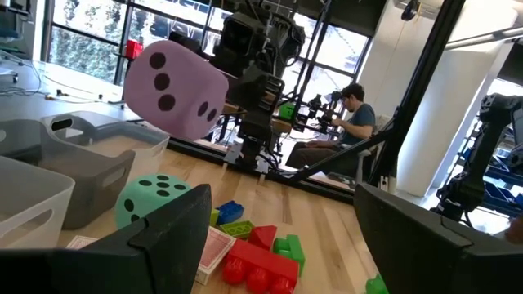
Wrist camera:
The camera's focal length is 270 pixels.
Prompt: A hand reaching in from which edge of the photo is more likely to knock the purple die at pixel column 176, row 86, right or left?
Response: left

Prompt: Told to pick the object farther right in the photo, which should the robot choose: the teal die at pixel column 153, row 190 or the green brick at pixel column 239, row 229?
Response: the green brick

Prompt: Right or left: which direction should I push the purple die at pixel column 176, row 86 to close its gap with the photo's centre line?
Response: right

Prompt: If I poke the left side of the green brick at pixel column 239, row 229, as seen in the image, does it move closer to the teal die at pixel column 153, row 190?
Response: no

Prompt: A time-of-flight sensor at the camera times light round trips. Which gives the longer round trip: the green brick at pixel column 239, row 229 or the purple die at pixel column 176, row 86?
Response: the green brick

